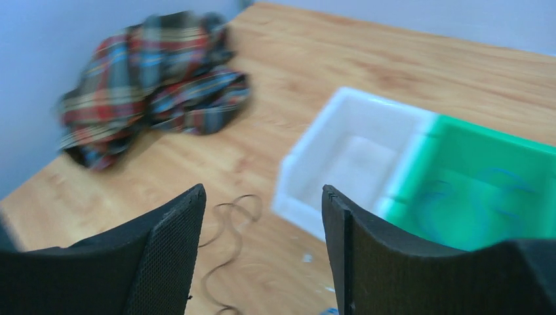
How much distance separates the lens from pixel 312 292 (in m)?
0.30

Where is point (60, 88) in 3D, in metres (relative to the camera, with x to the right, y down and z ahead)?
(-0.396, -0.123, 0.514)

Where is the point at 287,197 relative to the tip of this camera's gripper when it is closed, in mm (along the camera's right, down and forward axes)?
(20, 29, 177)

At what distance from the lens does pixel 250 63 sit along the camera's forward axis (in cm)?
57.7

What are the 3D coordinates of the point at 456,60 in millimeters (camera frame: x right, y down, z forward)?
(308, -163, 474)

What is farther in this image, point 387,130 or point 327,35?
point 327,35

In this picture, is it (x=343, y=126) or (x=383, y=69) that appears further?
(x=383, y=69)

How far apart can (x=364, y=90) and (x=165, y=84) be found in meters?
0.33

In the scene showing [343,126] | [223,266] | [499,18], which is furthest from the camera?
[499,18]

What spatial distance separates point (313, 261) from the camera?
32.3cm

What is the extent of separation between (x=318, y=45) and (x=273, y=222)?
0.38 metres

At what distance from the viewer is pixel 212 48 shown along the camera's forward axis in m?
0.52

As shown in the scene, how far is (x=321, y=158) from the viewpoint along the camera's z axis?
384 mm

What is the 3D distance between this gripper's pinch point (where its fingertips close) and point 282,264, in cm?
20.9

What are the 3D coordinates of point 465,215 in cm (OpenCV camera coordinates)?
(21.8, 6.8, 32.0)

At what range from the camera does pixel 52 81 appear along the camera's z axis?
49.9cm

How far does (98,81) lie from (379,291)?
48.8 centimetres

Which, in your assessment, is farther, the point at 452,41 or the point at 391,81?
the point at 452,41

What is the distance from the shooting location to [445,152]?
0.34m

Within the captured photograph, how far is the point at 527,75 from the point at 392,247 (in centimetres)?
52.5

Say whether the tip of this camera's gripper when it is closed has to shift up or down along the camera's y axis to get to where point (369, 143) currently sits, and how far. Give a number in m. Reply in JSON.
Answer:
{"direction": "up", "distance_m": 0.037}

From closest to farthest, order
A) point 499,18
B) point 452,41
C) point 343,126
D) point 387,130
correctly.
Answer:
point 387,130
point 343,126
point 499,18
point 452,41

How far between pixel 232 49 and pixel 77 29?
286mm

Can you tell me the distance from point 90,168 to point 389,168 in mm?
457

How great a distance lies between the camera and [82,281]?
54mm

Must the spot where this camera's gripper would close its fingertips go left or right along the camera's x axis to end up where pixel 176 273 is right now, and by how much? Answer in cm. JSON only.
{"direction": "left", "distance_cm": 3.1}

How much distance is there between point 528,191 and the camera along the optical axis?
0.29m
